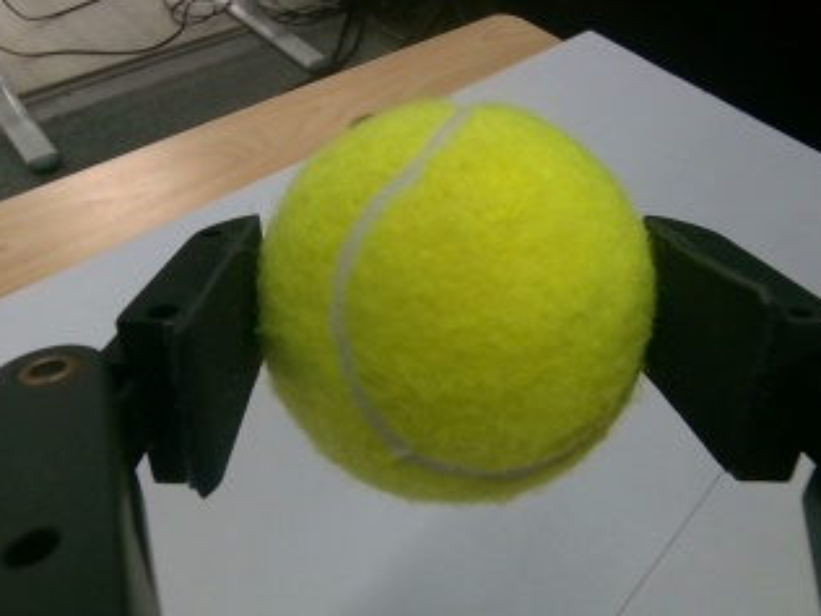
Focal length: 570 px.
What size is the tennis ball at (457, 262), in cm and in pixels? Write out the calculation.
True size ≈ 6.6 cm
Edge pixels: (457, 107), (457, 500)
Size in pixels = 500 - 107 = 393 px
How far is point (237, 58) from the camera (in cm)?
172.4
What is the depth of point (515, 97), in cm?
45.4
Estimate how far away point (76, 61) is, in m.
1.618
